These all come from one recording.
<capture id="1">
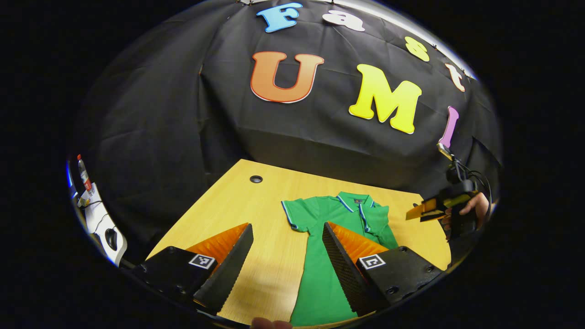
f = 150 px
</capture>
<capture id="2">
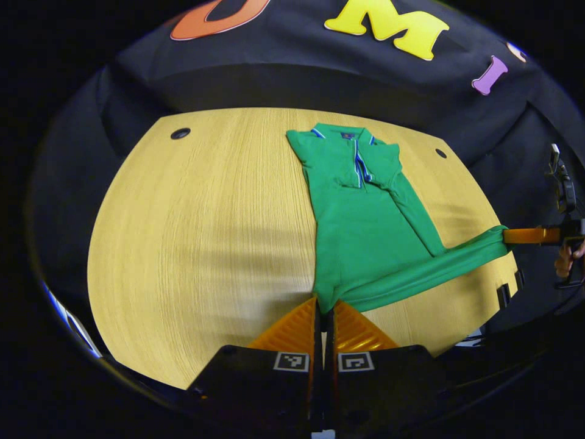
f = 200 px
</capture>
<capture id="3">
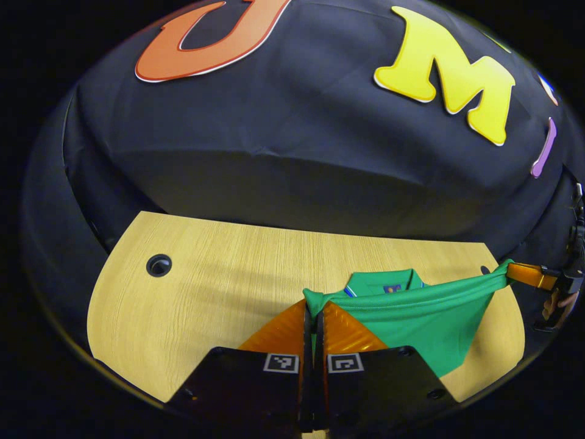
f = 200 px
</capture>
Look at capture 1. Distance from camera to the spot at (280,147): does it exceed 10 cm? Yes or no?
Yes.
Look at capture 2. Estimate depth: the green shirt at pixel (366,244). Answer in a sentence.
The z-distance from the camera to the green shirt at pixel (366,244) is 26.4 cm.
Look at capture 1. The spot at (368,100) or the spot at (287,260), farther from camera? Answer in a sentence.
When the spot at (368,100) and the spot at (287,260) are compared by camera distance, the farther is the spot at (368,100).
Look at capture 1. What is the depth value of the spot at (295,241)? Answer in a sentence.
The camera is separated from the spot at (295,241) by 13.6 cm.
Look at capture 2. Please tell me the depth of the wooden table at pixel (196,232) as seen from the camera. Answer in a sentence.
From the lens, the wooden table at pixel (196,232) is about 25.5 cm away.
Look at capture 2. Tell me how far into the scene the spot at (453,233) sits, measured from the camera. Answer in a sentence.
By my estimate, the spot at (453,233) is 29.8 cm from the camera.
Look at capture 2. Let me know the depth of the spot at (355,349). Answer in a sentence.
The picture puts the spot at (355,349) at a depth of 7.3 cm.
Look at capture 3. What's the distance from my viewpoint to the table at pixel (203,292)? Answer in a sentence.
The table at pixel (203,292) has a depth from the camera of 24.9 cm.
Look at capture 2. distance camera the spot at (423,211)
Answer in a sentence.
By my estimate, the spot at (423,211) is 30.8 cm from the camera.
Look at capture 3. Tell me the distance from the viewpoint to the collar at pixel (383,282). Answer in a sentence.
Relative to the camera, the collar at pixel (383,282) sits at a depth of 29.2 cm.
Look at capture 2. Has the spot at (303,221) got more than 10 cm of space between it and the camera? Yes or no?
Yes.
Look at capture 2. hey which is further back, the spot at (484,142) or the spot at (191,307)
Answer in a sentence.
Ranking the spot at (484,142) and the spot at (191,307) by depth, the farther comes out as the spot at (484,142).
